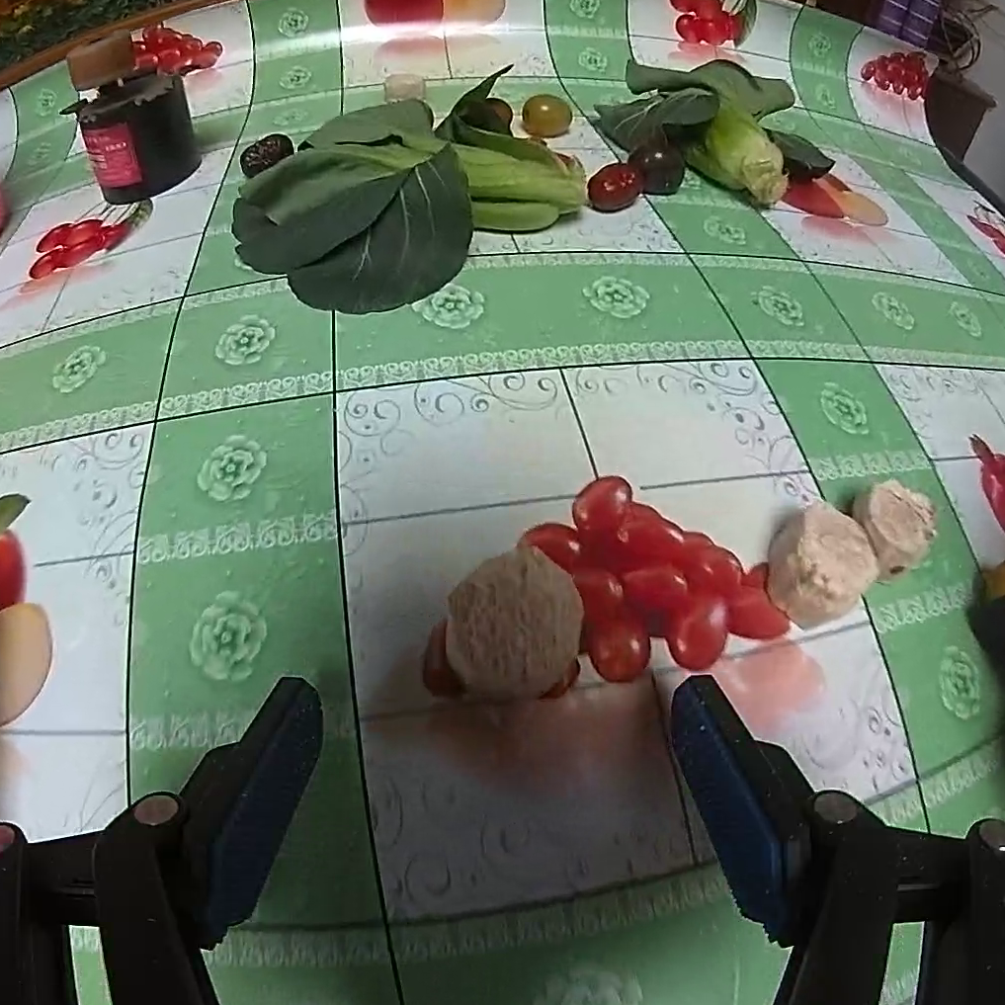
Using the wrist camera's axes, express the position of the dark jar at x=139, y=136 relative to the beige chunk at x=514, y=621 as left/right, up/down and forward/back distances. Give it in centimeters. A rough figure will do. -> left 17, then up 20, then forward 9
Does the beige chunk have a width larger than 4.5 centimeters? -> nope
